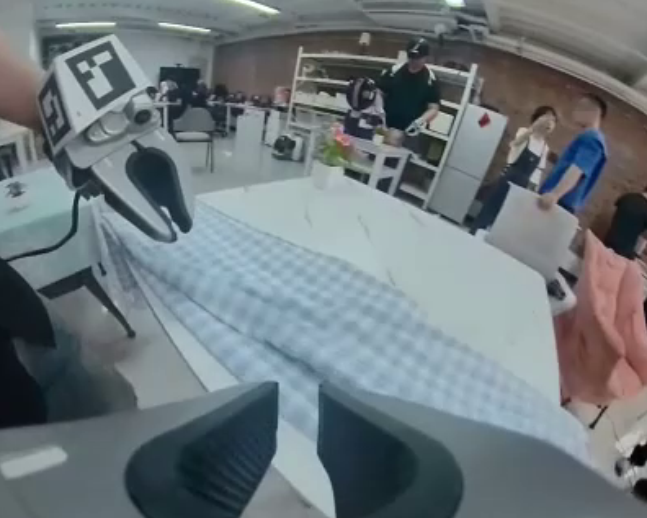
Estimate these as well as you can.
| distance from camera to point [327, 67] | 3.77 m |
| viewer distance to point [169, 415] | 0.06 m |
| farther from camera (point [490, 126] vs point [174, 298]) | Point [490, 126] |
